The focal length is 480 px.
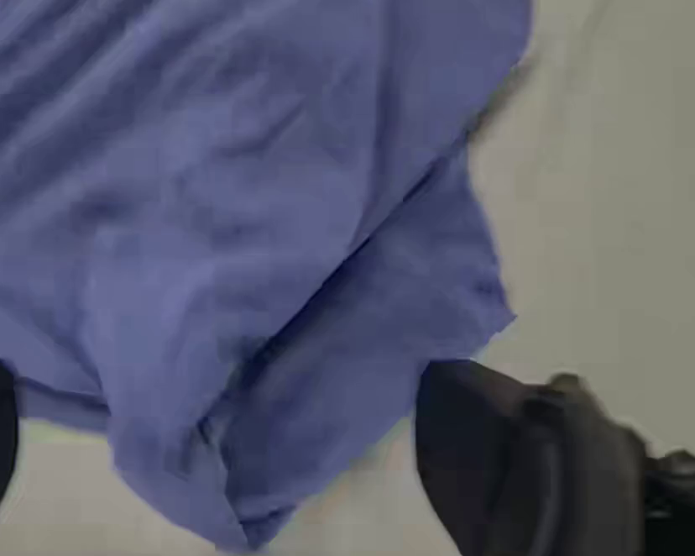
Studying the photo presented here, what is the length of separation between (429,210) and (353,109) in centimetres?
5.8

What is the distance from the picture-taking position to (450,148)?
223 millimetres

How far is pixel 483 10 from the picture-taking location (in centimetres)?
24.2

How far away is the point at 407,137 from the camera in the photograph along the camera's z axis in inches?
8.53

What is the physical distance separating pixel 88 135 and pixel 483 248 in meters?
0.193

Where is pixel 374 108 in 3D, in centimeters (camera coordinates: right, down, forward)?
(1.5, -7.6, 21.1)

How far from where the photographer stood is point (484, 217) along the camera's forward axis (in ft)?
0.728

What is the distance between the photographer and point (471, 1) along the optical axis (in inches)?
9.52

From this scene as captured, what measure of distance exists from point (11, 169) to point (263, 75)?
0.441ft

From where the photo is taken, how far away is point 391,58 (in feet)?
0.728

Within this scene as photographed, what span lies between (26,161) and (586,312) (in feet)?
0.921

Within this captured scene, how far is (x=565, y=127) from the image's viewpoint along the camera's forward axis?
0.782ft

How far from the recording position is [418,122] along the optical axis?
8.64 inches

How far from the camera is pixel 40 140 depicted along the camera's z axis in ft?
0.608

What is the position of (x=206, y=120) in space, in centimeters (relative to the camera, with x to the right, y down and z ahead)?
(-6.4, -7.1, 20.3)

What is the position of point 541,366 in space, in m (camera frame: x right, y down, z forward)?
(0.090, 0.044, 0.215)

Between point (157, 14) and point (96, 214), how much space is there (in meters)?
0.108
